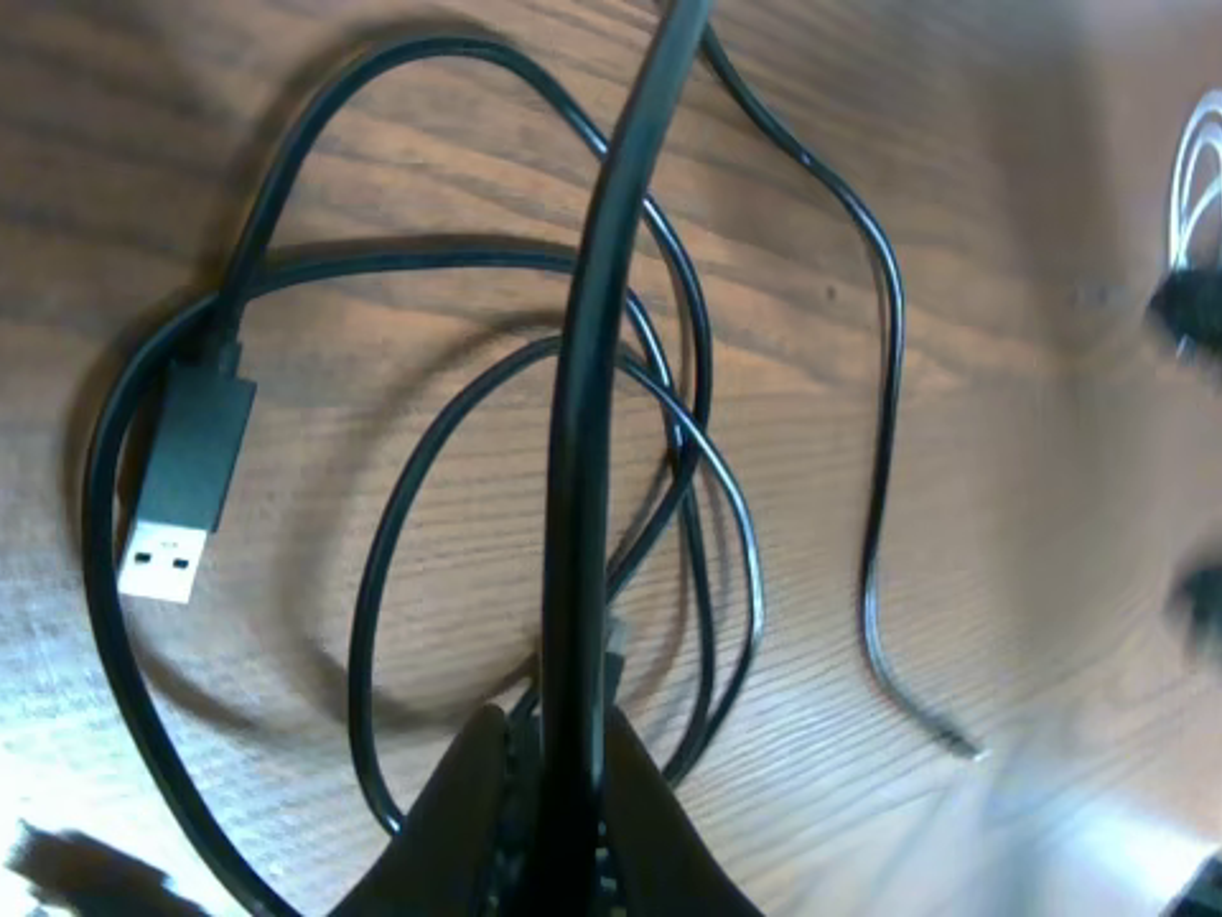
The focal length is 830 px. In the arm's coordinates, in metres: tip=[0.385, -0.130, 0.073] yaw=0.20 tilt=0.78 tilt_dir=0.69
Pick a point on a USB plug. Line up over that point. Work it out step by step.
USB plug: at (187, 497)
Going straight down, the gripper lands at: (263, 597)
Error right in the picture ~ -0.015 m
Error up in the picture ~ 0.021 m
Picture right, in the arm's axes = (cos(yaw), sin(yaw)) = (cos(0.20), sin(0.20)) = (0.980, 0.199)
Picture up, in the arm's axes = (-sin(yaw), cos(yaw)) = (-0.199, 0.980)
Move = error right * picture right + error up * picture up = -0.015 * (0.980, 0.199) + 0.021 * (-0.199, 0.980) = (-0.019, 0.018) m
Target = tip + move = (0.385, -0.130) + (-0.019, 0.018) = (0.366, -0.112) m
Length of the move = sqrt((-0.019)**2 + 0.018**2) = 0.026 m
Already lined up (within 0.02 m)? 0.026 >= 0.02, so no
